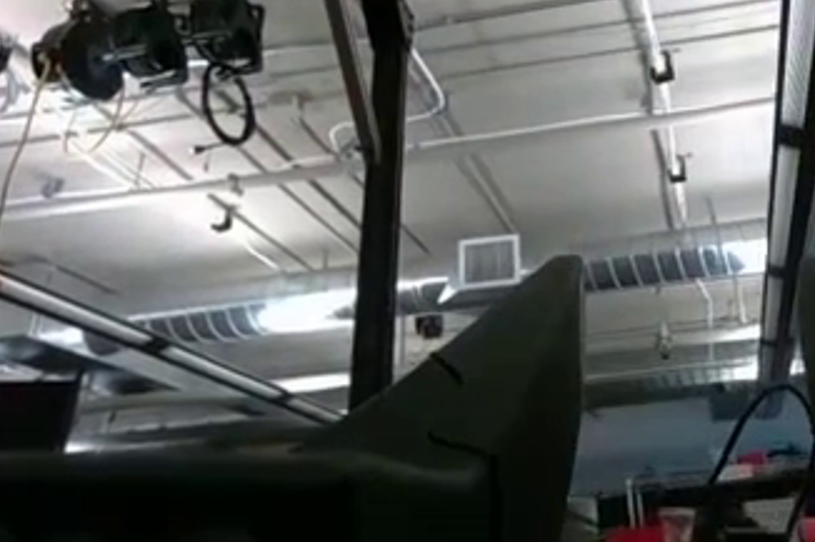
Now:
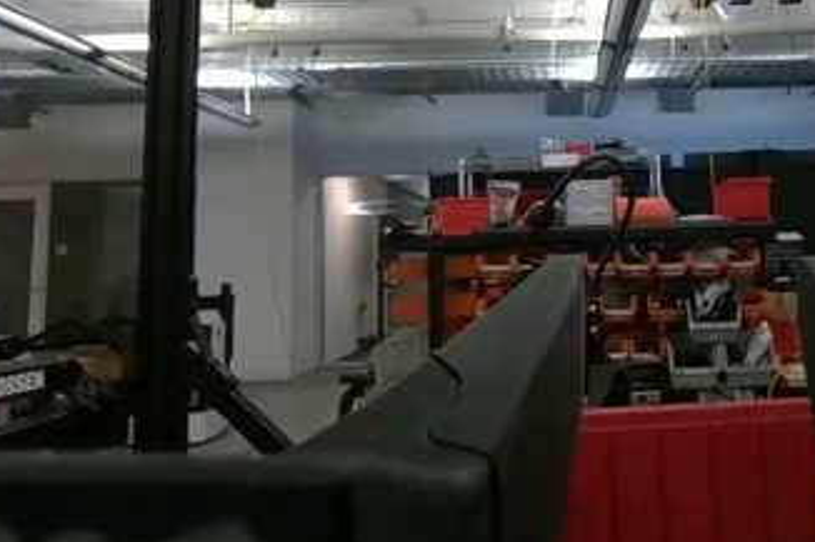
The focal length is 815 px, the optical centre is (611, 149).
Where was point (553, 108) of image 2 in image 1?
[718, 413]
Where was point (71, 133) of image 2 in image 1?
hidden
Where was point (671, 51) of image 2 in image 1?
out of view
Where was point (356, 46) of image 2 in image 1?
hidden
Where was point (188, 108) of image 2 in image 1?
hidden
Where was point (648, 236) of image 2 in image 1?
out of view
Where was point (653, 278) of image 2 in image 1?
out of view
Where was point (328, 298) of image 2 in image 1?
out of view
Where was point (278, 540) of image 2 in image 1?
on the gripper
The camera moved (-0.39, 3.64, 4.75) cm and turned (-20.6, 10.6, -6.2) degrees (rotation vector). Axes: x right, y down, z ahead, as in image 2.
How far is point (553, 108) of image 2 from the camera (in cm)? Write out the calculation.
In image 1: (718, 413)
Lens distortion: small
Without the rotation = (718, 413) rotated by (20.6, -10.6, 6.2) degrees = (552, 112)
Shift in y = 112 - 108 = 4 px, too small to triangulate
Depth ~ 573.4 cm
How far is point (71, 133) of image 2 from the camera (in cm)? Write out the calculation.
In image 1: hidden, so can't triangulate
Depth ~ 559.1 cm
